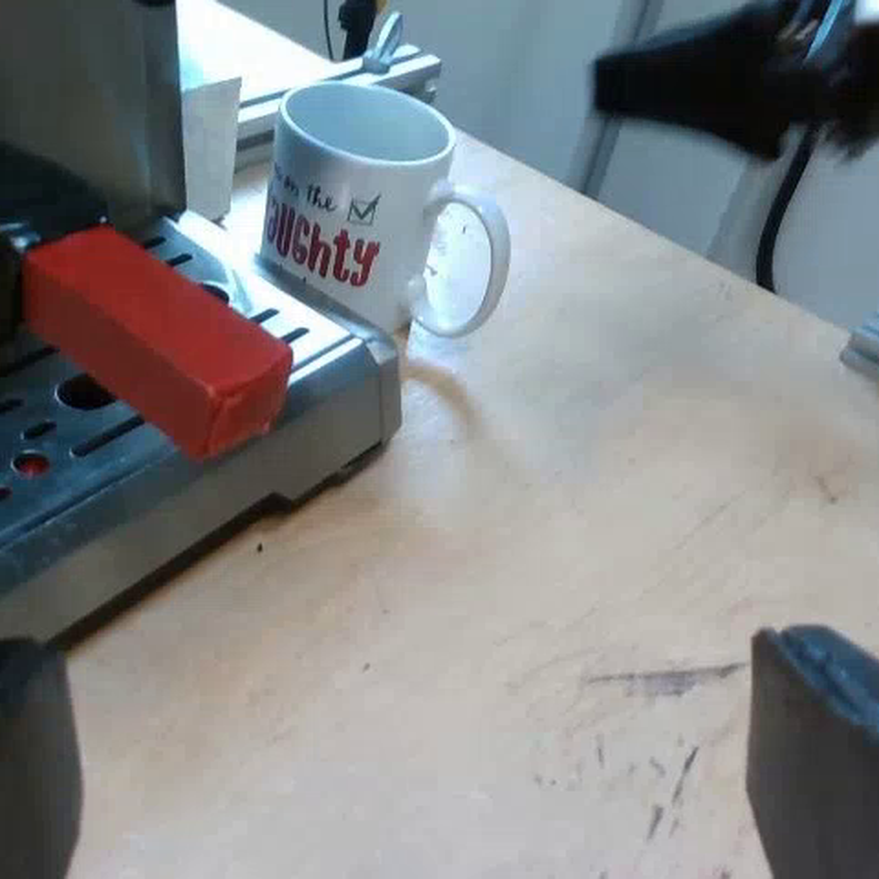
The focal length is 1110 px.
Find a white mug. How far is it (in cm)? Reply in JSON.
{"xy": [361, 202], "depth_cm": 48.1}
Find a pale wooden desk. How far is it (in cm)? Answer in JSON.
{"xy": [579, 550], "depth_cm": 45.4}
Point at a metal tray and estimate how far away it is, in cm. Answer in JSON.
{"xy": [325, 394], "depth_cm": 41.2}
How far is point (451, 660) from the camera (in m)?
0.397
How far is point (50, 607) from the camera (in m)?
0.334
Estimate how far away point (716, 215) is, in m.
1.404
